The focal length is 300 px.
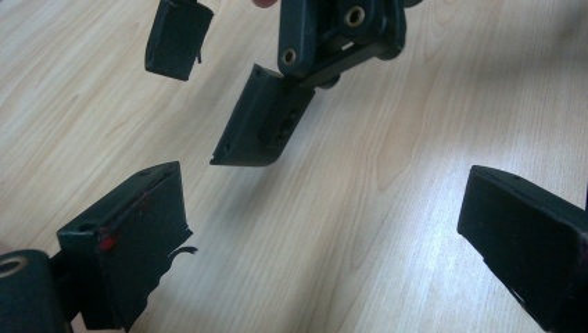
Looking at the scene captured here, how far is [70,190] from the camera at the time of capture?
0.773 feet

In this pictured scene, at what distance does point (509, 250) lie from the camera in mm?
73

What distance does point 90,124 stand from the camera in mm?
262

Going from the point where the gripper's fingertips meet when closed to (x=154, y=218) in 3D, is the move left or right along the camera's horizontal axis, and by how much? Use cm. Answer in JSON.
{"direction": "left", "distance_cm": 4.3}

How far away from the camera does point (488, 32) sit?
268mm

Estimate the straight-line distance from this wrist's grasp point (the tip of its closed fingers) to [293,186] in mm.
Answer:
108

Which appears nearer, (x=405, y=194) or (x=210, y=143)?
(x=405, y=194)

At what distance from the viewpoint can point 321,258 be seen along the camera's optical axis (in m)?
0.198

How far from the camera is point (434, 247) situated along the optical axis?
0.641 ft

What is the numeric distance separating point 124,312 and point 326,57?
8.6 centimetres

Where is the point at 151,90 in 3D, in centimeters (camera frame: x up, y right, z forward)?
(6.9, -12.9, 27.2)

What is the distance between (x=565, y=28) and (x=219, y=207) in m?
0.331

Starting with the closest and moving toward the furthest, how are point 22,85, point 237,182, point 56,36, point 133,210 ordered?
point 133,210, point 237,182, point 22,85, point 56,36

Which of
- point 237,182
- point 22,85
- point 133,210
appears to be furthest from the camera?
point 22,85

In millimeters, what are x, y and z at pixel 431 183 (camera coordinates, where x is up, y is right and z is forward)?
(-12, 98, 213)

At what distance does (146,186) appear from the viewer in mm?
72

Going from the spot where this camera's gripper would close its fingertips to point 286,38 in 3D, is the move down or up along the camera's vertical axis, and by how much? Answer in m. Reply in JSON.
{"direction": "up", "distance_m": 0.048}

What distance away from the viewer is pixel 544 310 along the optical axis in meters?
0.065

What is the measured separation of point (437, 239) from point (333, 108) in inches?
4.88

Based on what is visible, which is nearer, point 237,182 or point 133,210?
point 133,210

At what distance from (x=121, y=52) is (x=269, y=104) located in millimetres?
271

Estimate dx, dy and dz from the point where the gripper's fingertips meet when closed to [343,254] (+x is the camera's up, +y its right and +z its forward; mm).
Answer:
(-50, 23, 84)

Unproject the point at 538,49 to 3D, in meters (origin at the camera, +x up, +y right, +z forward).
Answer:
(0.101, 0.210, 0.256)

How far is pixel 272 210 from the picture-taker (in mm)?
215

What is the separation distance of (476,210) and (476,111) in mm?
185
